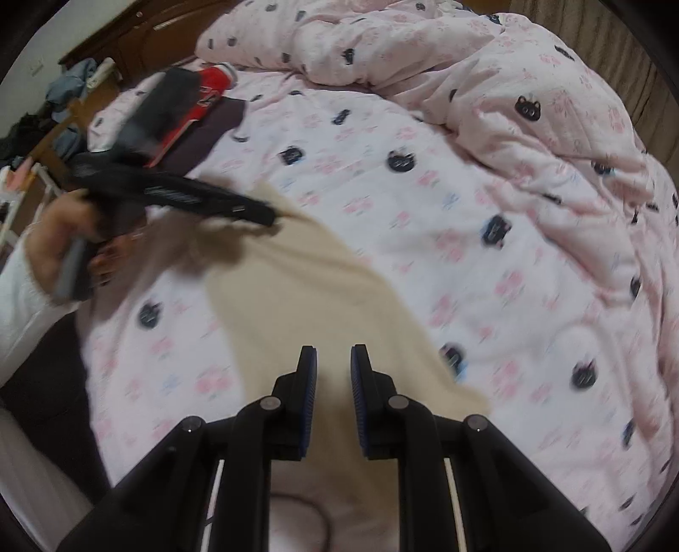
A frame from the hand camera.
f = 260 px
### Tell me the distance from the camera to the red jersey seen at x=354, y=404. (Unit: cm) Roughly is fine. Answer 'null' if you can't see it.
null

